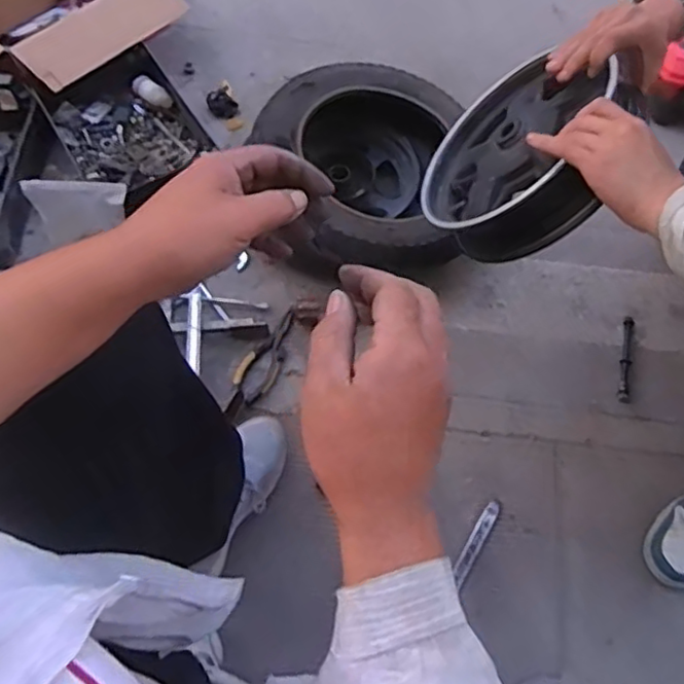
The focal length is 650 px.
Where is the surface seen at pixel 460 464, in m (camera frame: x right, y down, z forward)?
(0.172, 0.175, 0.926)

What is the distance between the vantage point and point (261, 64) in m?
1.313

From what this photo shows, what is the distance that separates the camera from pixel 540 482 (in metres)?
0.897

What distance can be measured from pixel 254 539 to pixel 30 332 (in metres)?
0.604

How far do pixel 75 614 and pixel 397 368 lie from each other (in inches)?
7.20

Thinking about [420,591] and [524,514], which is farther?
[524,514]

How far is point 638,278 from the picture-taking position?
41.07 inches

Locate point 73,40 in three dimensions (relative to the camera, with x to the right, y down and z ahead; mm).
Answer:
(-469, -536, 1196)

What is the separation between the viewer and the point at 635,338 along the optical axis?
98.0 cm

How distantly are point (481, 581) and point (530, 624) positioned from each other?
0.077 meters

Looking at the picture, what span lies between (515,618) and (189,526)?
0.428m

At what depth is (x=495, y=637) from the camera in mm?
803

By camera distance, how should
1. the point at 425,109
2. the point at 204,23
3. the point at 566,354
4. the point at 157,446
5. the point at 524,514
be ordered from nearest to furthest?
the point at 157,446 < the point at 524,514 < the point at 566,354 < the point at 425,109 < the point at 204,23

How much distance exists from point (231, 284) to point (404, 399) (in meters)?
0.814

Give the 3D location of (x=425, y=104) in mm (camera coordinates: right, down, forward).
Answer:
(146, -412, 1099)

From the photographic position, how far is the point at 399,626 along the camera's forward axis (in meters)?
0.298

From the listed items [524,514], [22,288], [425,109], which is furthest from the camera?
[425,109]

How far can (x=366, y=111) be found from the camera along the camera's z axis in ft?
3.572

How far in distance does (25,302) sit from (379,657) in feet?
0.852

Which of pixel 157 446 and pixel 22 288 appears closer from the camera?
pixel 22 288

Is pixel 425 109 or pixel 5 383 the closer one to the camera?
pixel 5 383

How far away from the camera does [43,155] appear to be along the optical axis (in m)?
1.214

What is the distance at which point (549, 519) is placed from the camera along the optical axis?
87.1 centimetres
